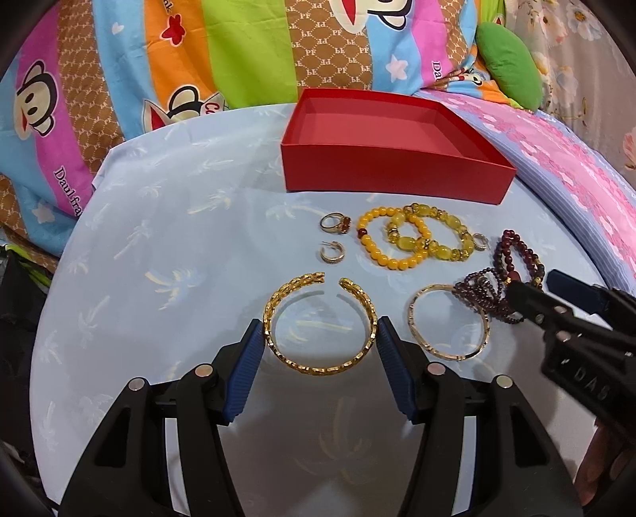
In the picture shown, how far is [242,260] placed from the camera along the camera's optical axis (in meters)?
0.179

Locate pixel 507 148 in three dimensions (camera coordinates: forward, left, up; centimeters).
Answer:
(26.2, -28.9, 16.7)

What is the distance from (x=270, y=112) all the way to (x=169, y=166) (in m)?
0.190

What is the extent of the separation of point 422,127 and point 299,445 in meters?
0.449

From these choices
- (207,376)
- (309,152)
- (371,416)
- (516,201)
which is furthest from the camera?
(516,201)

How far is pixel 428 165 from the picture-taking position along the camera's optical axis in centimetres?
19.5

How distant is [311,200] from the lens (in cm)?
22.0

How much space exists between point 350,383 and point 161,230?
0.700ft

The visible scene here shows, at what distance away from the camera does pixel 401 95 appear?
1.098 feet

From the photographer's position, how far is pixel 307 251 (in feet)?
0.599

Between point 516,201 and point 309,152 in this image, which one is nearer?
point 309,152

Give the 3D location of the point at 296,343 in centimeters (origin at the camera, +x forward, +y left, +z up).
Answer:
(13.8, 1.3, -5.1)

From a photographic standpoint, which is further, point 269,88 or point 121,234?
point 269,88

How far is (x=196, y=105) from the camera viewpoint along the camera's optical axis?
344mm

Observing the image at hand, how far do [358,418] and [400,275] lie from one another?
100 millimetres

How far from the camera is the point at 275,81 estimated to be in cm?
34.3

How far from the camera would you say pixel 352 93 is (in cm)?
34.1

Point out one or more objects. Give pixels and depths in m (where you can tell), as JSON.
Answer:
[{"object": "pale blue palm-print cloth", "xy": [167, 239], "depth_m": 0.197}, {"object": "striped cartoon-monkey blanket", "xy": [131, 68]}, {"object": "green cushion", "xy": [509, 68]}, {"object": "gold cuff bangle", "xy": [320, 322]}]
